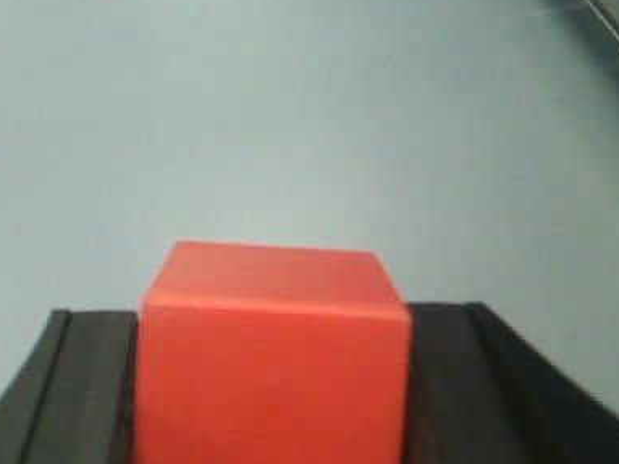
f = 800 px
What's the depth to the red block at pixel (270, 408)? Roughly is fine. 4 inches
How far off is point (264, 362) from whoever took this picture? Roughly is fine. 4 inches
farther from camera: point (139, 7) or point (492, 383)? Point (139, 7)
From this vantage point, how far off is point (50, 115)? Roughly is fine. 60 inches
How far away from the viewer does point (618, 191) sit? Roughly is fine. 52 inches
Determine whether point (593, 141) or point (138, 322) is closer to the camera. Point (138, 322)
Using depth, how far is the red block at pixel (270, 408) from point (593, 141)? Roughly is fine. 54 inches
